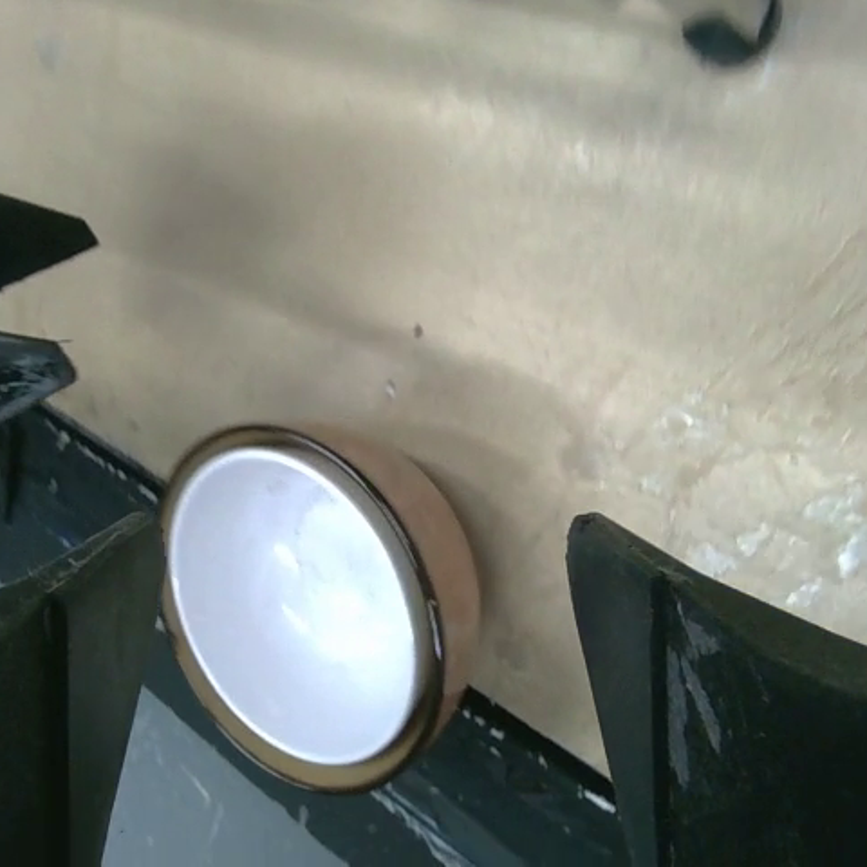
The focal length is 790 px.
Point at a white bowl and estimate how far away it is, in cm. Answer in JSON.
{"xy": [293, 582], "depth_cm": 30.0}
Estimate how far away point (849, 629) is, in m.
0.22
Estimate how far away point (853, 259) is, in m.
0.20
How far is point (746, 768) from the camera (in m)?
0.08
